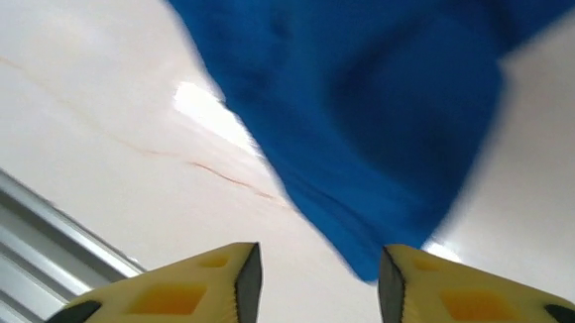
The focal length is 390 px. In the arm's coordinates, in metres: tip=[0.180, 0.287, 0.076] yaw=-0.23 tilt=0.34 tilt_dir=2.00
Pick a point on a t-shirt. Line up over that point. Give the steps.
T-shirt: at (367, 34)
Spot straight below the gripper: (351, 185)
Gap right in the image ≈ 0.005 m
Gap up in the image ≈ 0.055 m
Image right, in the arm's axes = (cos(yaw), sin(yaw)) = (cos(-0.23), sin(-0.23)) = (0.974, -0.228)
Image up, in the arm's axes = (-sin(yaw), cos(yaw)) = (0.228, 0.974)
Move = gap right * image right + gap up * image up = 0.005 * (0.974, -0.228) + 0.055 * (0.228, 0.974) = (0.017, 0.052) m
Target = tip + move = (0.180, 0.287) + (0.017, 0.052) = (0.197, 0.339) m
Distance to move = sqrt(0.017^2 + 0.052^2) = 0.055 m
Lined up to begin with (within 0.02 m)? 0.055 >= 0.02, so no
